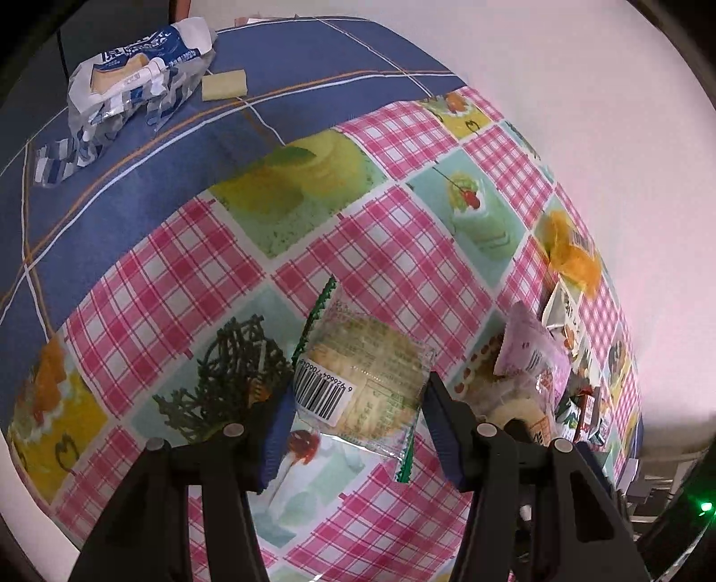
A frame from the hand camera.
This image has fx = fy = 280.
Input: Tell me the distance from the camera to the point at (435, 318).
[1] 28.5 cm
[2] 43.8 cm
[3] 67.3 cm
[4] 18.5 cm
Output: [4]
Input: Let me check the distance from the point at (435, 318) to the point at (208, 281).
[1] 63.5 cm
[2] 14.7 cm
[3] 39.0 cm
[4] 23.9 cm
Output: [2]
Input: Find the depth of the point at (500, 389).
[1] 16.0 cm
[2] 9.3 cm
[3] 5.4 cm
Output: [1]
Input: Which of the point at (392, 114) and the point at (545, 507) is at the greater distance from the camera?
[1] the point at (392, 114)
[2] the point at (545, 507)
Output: [1]
